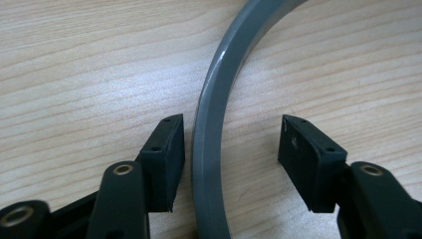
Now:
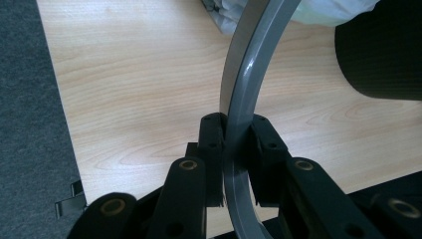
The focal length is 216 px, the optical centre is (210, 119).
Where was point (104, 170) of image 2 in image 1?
out of view
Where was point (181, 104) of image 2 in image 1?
hidden
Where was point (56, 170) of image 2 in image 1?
out of view
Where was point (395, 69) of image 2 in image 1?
out of view
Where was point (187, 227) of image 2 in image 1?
on the gripper
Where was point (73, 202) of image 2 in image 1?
out of view
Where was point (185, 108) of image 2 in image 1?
hidden
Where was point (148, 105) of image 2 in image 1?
[60, 161]
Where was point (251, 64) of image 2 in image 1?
moved
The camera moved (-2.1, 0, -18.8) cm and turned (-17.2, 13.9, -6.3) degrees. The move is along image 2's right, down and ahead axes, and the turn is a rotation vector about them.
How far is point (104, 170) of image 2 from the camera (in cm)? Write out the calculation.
In image 1: out of view, so can't triangulate
Depth by eye ≈ 26.9 cm
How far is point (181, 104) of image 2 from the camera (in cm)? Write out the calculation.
In image 1: hidden, so can't triangulate
Depth by eye ≈ 28.5 cm
